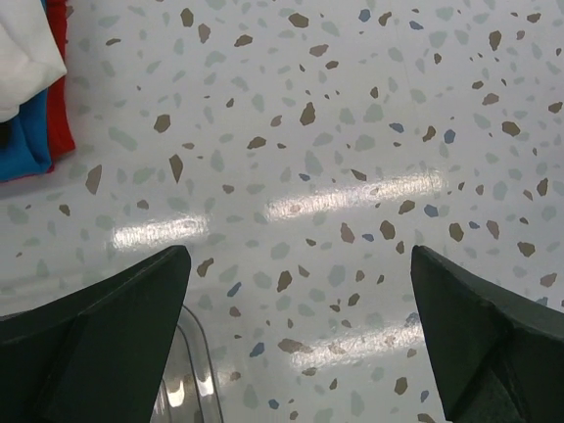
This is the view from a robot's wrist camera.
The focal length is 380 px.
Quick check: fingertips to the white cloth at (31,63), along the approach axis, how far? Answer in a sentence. The remaining forward travel before the fingers are even with the white cloth is 7.2 inches.
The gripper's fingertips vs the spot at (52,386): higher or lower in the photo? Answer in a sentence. In the photo, the gripper's fingertips appear higher than the spot at (52,386).
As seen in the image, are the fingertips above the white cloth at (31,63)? No.
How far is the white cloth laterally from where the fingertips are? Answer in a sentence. The left/right displacement of the white cloth relative to the tool tip is 8.2 inches to the left.
